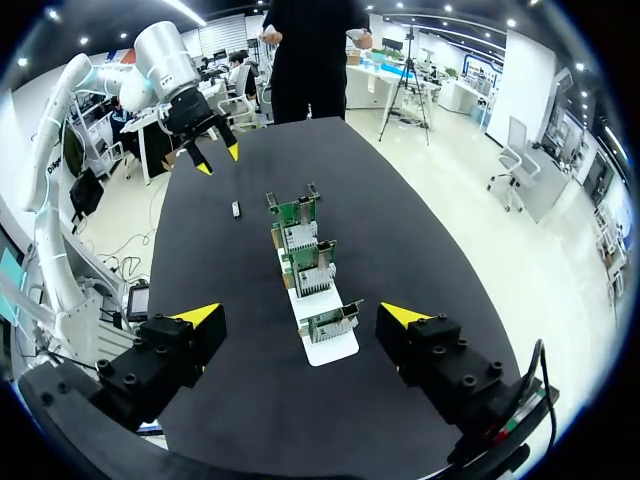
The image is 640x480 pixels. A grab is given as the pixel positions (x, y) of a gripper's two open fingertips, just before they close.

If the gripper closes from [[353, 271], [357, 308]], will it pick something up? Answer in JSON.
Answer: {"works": false, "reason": "finger_hits_object"}

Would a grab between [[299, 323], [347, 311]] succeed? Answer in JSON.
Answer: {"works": false, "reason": "finger_hits_object"}

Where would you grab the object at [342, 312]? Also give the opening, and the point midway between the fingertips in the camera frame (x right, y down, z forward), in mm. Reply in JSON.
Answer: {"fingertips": [[320, 295], [328, 341]], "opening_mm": 52, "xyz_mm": [16, 88, 210]}

